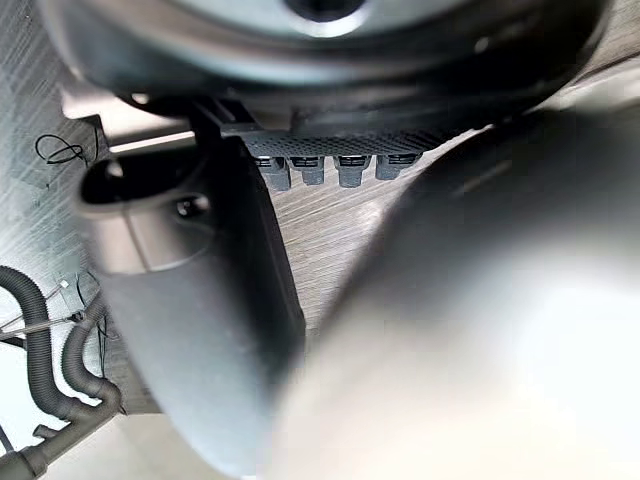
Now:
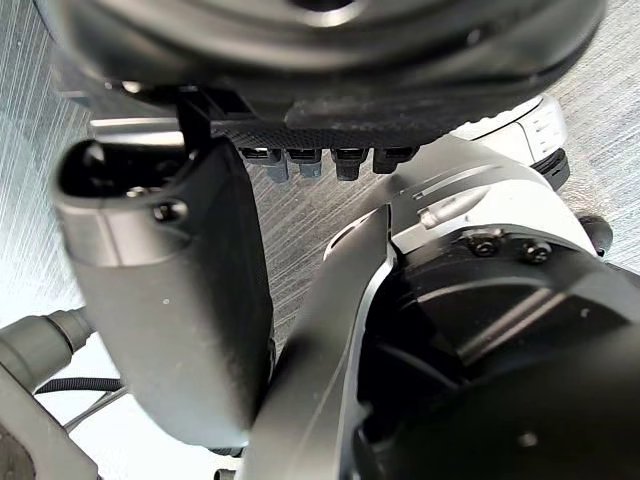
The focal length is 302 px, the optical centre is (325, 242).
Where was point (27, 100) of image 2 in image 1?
[23, 66]
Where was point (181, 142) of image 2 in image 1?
moved
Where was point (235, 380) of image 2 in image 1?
on the gripper
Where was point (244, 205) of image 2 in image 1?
on the gripper
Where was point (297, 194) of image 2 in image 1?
hidden
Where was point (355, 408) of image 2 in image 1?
out of view
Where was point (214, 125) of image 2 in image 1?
on the gripper
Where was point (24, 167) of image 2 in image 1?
[5, 119]
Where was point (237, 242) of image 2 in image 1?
on the gripper
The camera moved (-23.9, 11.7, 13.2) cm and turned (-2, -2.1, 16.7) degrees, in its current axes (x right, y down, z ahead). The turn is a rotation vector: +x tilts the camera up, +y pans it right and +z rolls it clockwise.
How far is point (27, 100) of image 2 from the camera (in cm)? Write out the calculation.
Same point in image 1: (23, 66)
Lens distortion: too large to triangulate
Depth by eye: about 95.4 cm
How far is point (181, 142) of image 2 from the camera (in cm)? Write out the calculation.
Same point in image 1: it moved, so can't triangulate
Depth by eye: about 5.1 cm
